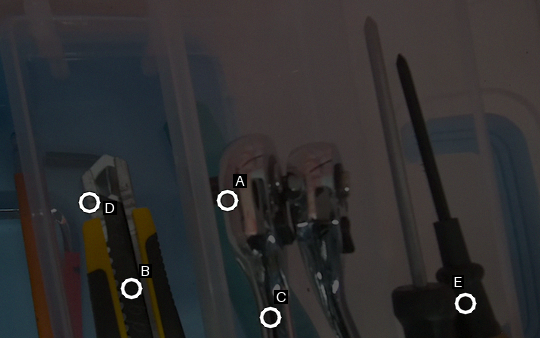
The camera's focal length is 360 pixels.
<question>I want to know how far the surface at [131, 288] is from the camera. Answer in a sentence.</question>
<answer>Its depth is about 4.5 inches.</answer>
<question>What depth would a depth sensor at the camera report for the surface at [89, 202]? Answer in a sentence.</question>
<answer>I'd say 4.8 inches.</answer>
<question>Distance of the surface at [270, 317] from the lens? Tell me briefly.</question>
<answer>Estimated at 4.4 inches.</answer>
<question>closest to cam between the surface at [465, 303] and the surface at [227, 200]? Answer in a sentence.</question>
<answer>The surface at [227, 200] is closer.</answer>
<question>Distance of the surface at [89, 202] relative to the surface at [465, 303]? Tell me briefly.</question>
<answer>About 5.7 inches.</answer>
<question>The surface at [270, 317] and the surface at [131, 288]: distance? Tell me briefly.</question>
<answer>Roughly 1.9 inches in a straight line.</answer>
